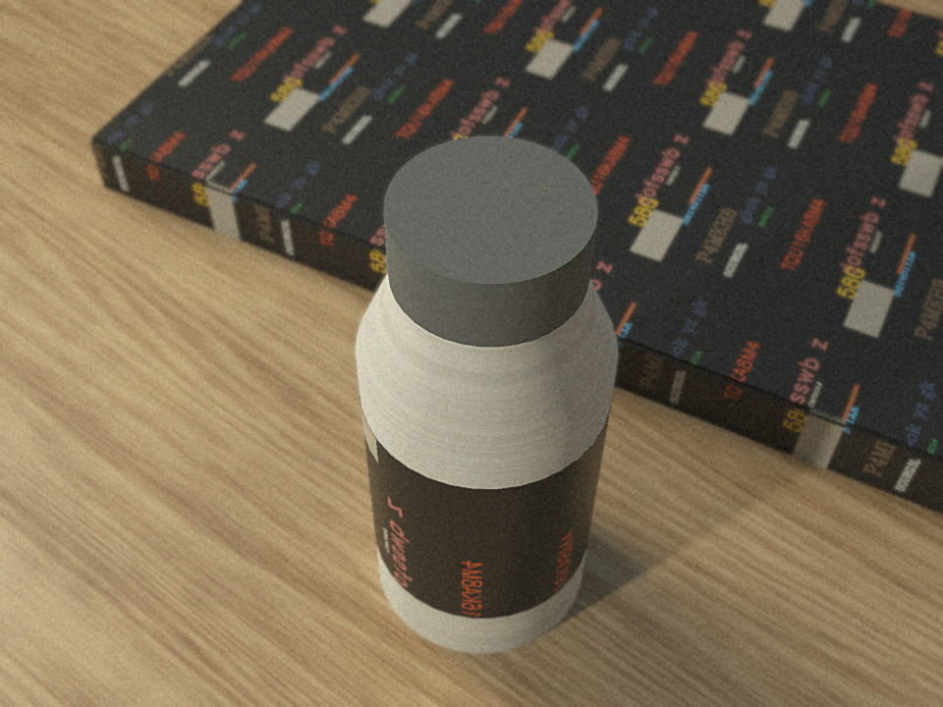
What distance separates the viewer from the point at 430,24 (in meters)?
0.33

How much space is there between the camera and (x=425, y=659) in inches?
8.81

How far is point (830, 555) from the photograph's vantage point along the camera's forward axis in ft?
0.78

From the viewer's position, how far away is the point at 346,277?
0.28m

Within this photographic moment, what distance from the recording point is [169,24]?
0.35m

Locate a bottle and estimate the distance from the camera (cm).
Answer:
[485, 391], 16.7 cm

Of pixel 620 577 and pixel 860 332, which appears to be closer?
pixel 620 577

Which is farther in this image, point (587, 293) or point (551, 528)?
point (551, 528)

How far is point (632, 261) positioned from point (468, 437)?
0.11 meters

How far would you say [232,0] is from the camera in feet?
1.19

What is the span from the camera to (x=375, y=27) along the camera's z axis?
1.073ft

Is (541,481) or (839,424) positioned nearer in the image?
(541,481)

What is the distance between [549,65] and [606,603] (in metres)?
0.15

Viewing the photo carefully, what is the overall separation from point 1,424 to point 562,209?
0.16 meters

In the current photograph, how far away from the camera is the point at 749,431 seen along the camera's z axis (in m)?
0.26

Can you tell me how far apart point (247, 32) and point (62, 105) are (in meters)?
0.06

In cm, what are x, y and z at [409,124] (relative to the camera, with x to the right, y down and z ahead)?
(-1.6, -6.0, 30.0)

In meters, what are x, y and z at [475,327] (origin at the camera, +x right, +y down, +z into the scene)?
(0.001, -0.004, 0.159)
